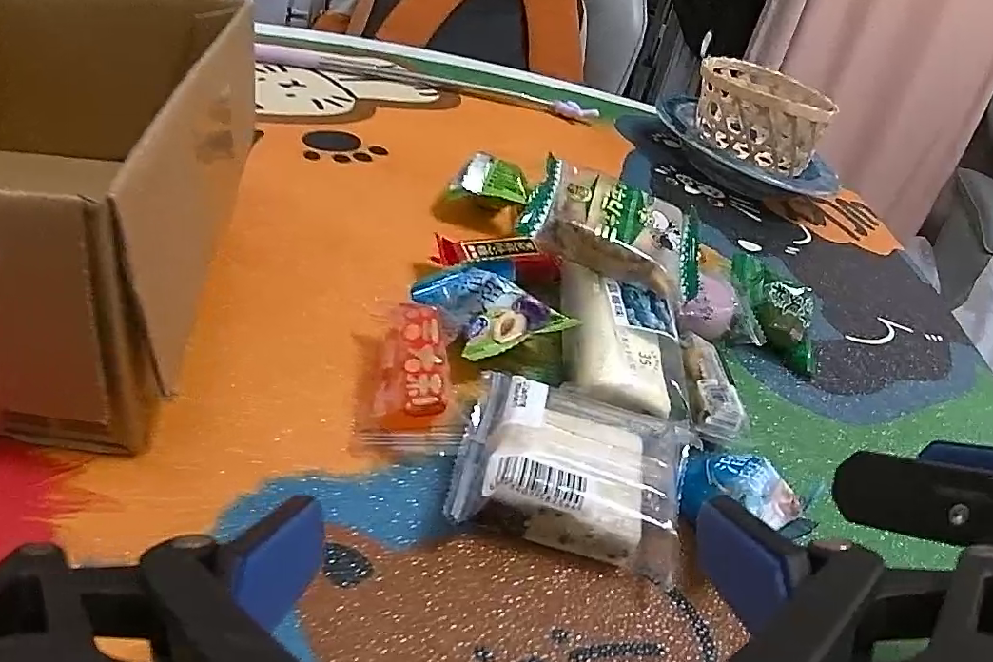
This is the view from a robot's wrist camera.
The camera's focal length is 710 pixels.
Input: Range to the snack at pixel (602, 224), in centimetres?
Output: 30 centimetres
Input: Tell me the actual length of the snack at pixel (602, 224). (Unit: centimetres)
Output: 8 centimetres
